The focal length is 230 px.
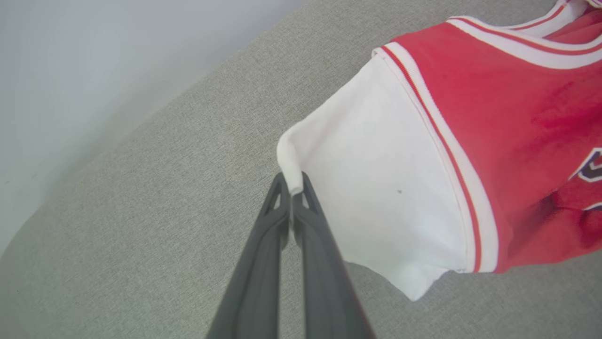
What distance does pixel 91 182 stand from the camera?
251 millimetres

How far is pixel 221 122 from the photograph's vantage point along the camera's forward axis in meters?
0.239

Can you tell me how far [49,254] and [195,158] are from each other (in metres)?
0.199

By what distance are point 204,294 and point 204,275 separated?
0.015 metres

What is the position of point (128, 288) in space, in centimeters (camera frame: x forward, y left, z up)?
(20.7, 15.9, -11.9)

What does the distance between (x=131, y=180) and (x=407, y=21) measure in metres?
0.336

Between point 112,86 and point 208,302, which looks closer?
point 208,302

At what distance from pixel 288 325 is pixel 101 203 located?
0.228 m

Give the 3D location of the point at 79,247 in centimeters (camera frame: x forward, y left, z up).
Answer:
(22.9, 22.9, -9.0)

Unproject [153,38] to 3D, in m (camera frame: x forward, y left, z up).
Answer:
(0.350, 0.227, 0.192)

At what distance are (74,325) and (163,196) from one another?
155 millimetres

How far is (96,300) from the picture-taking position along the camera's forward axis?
0.690 feet

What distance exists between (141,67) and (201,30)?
0.386 ft

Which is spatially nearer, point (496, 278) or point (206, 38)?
point (496, 278)

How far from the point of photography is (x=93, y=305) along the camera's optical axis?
0.688 feet

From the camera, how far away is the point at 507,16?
0.714 ft

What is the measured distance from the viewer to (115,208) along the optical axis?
23.3 cm

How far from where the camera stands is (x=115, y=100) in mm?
380

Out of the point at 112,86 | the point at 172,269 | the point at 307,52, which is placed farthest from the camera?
the point at 112,86

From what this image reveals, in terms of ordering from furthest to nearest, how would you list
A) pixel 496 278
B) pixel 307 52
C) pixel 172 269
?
pixel 307 52 > pixel 172 269 > pixel 496 278

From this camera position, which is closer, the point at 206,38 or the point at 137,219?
the point at 137,219

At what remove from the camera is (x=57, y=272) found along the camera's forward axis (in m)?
0.227

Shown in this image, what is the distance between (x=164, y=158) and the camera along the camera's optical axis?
0.783 feet
